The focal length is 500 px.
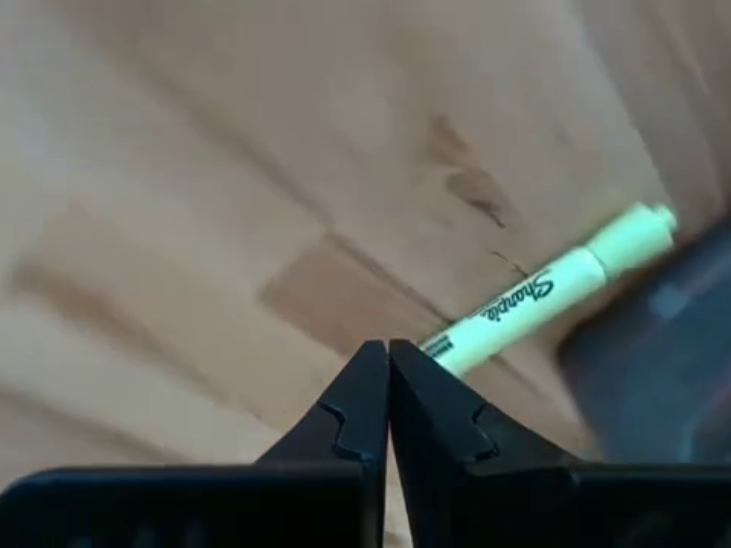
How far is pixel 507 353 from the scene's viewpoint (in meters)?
0.229

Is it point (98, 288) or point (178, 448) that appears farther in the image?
point (178, 448)

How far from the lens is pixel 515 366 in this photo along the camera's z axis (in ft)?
0.773

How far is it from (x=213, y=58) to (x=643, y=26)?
0.125 m

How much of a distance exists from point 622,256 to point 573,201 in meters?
0.032

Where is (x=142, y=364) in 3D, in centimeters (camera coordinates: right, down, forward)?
(-8.4, 3.4, 18.3)

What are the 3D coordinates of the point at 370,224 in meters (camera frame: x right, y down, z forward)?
(0.002, -0.017, 0.168)

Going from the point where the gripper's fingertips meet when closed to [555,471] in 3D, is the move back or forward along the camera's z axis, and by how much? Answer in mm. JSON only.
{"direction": "back", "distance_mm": 69}

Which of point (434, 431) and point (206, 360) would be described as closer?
point (434, 431)

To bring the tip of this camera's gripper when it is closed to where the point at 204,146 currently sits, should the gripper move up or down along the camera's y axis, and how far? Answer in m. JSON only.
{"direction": "up", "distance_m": 0.055}

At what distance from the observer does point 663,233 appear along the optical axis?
194mm

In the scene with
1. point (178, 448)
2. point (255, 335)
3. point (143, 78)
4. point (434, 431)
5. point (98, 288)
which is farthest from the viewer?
point (178, 448)

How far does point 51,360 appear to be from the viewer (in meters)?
0.171

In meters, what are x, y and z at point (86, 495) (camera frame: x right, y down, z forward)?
(-0.020, 0.016, 0.034)

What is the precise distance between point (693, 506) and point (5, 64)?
0.152 meters

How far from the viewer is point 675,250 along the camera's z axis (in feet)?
0.681

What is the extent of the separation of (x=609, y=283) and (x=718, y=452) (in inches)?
6.19

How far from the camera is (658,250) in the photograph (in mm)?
200

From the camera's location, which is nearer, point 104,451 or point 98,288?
point 98,288

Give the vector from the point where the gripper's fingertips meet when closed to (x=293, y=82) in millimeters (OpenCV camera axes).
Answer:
(-26, -71, 25)

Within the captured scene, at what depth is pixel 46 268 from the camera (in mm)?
150

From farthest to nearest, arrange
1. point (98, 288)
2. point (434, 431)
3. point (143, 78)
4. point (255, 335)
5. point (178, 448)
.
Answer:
point (178, 448), point (255, 335), point (98, 288), point (143, 78), point (434, 431)

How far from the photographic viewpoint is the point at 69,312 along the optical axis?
0.529 ft

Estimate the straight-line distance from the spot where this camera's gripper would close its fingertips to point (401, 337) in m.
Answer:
0.097

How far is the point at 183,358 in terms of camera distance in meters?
0.185

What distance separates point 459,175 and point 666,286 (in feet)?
0.338

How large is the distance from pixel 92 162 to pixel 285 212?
0.187ft
